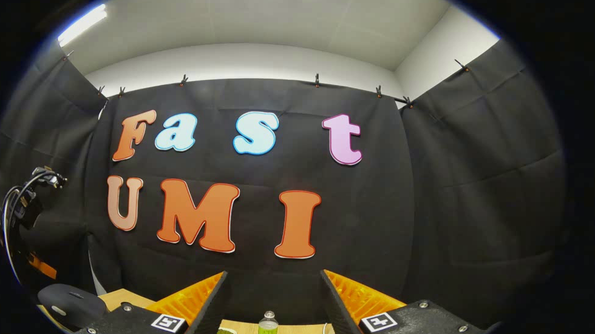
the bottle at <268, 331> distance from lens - 36.5 cm
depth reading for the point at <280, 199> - 76.7 cm
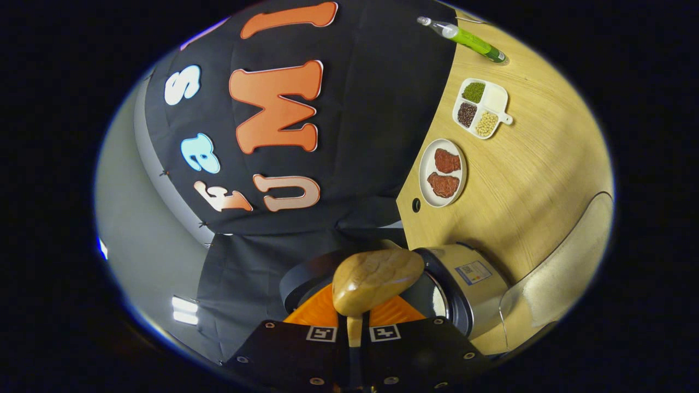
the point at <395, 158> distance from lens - 67.0 cm
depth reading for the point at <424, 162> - 54.6 cm
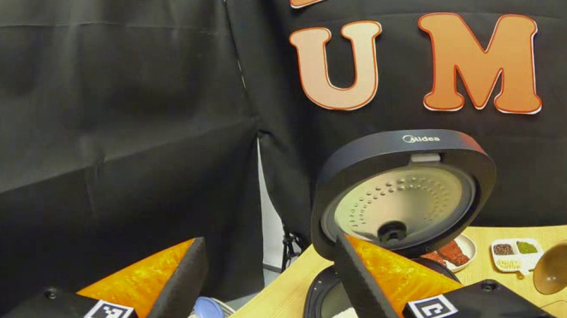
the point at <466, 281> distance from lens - 46.5 cm
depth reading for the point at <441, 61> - 63.5 cm
